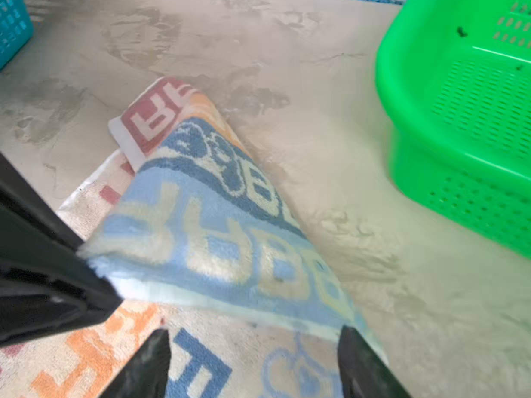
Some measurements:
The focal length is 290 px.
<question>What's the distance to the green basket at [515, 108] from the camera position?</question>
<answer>261 millimetres</answer>
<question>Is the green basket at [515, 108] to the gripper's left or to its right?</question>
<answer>right</answer>
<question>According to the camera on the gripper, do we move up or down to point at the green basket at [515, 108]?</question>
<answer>up</answer>
